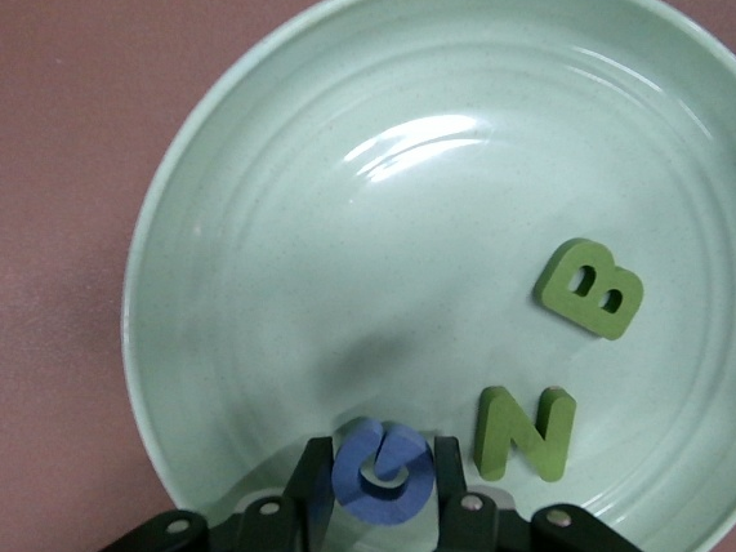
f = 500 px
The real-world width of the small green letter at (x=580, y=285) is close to 32 mm.
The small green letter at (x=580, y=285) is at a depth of 158 mm.
